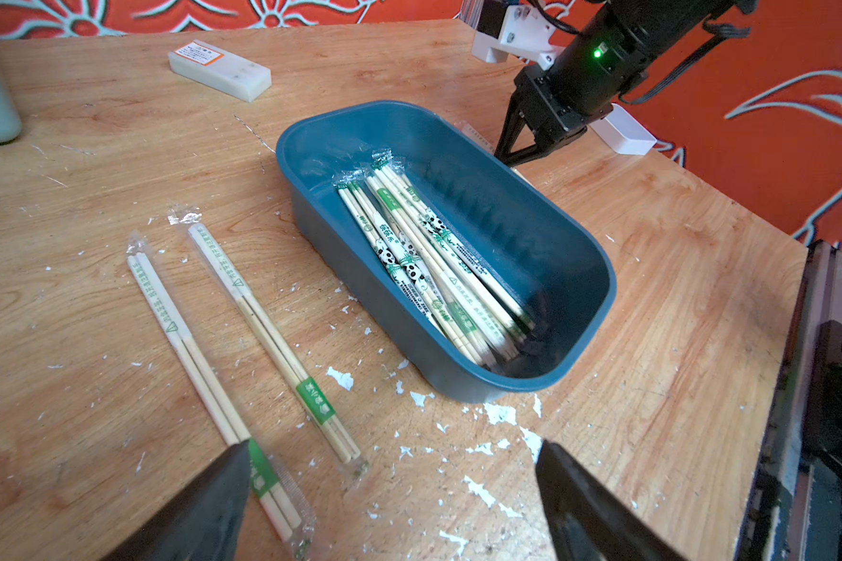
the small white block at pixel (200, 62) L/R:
Left.
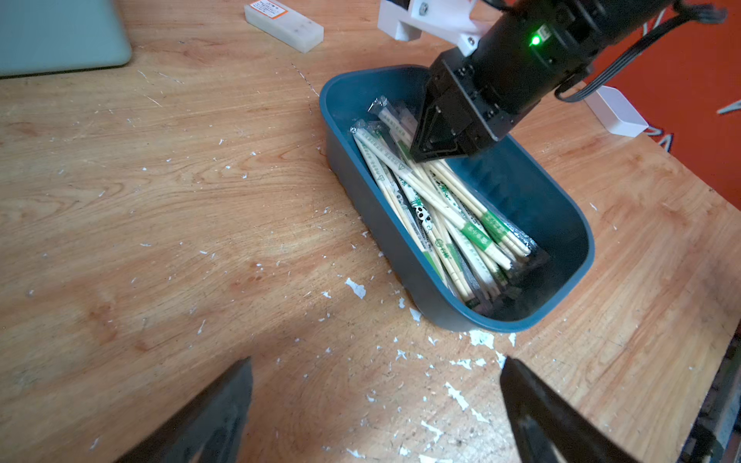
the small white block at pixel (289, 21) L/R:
Left.
